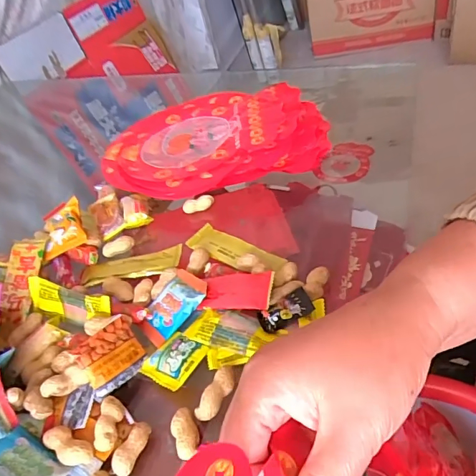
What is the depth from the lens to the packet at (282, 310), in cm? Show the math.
Opposite edges: (261, 327), (309, 297)
Actual size parallel to the image plane ≈ 4.5 cm
Size in pixels = √((309 - 261)² + (327 - 297)²) = 57 px
Focal length ≈ 430 px
Depth = focal length · actual size / size in pixels = 430 · 4.5 / 57 = 33.9 cm
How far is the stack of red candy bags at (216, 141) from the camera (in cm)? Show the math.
Opposite edges: (101, 167), (325, 118)
Actual size parallel to the image plane ≈ 28.2 cm
Size in pixels = √((325 - 101)² + (167 - 118)²) = 229 px
Depth = focal length · actual size / size in pixels = 430 · 28.2 / 229 = 53.0 cm
